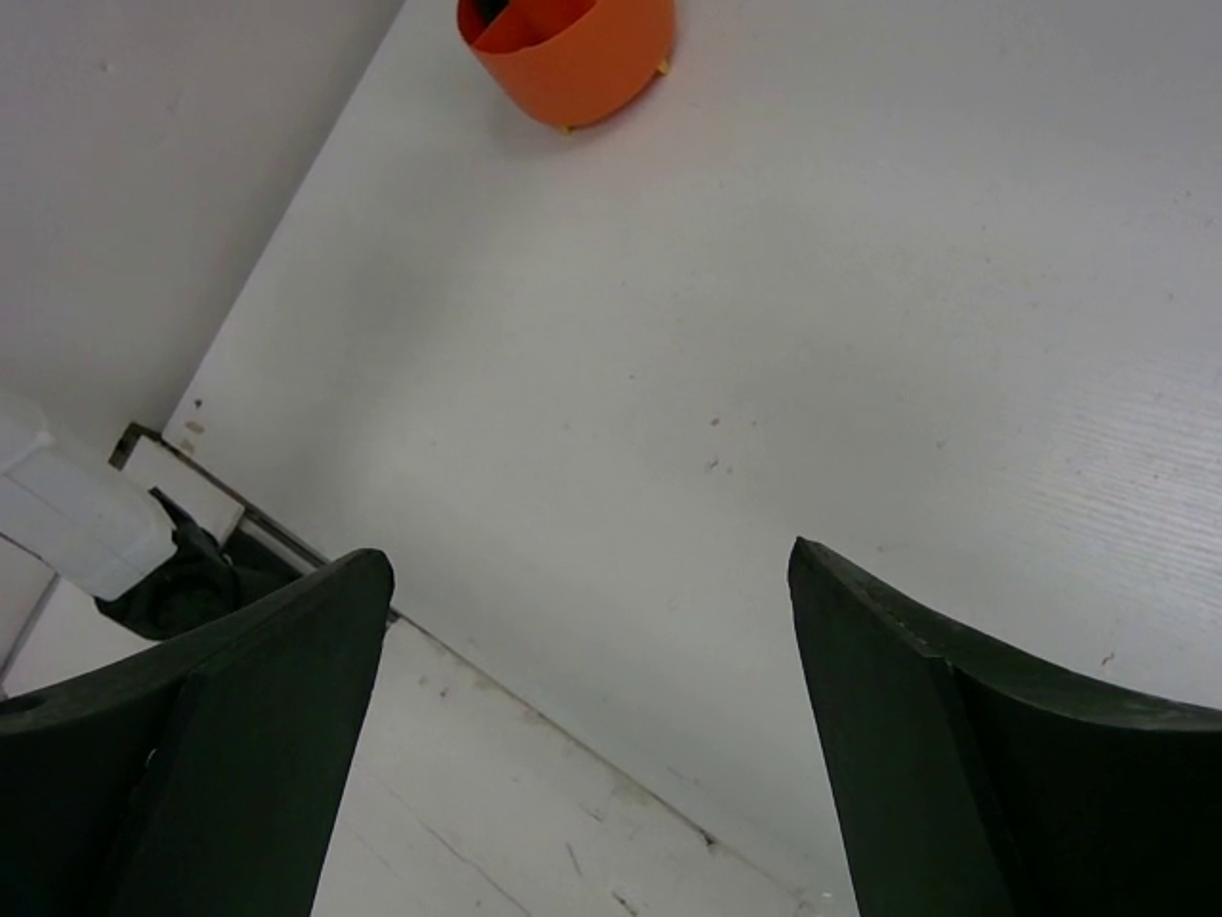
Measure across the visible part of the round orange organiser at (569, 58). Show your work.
Real span ≈ 13.3 cm
Edge pixels: (484, 64), (667, 64)
Apparent span = 667 − 484 = 183 px
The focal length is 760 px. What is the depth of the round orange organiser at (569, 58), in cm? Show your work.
Depth = focal length × real span ÷ apparent span = 760 × 13.3 ÷ 183 = 55.2 cm
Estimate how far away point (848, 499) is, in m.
0.41
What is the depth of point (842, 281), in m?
0.45
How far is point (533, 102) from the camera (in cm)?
55.3
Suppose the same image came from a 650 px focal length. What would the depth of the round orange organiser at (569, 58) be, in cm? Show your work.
Depth = focal length × real span ÷ apparent span = 650 × 13.3 ÷ 183 = 47.2 cm
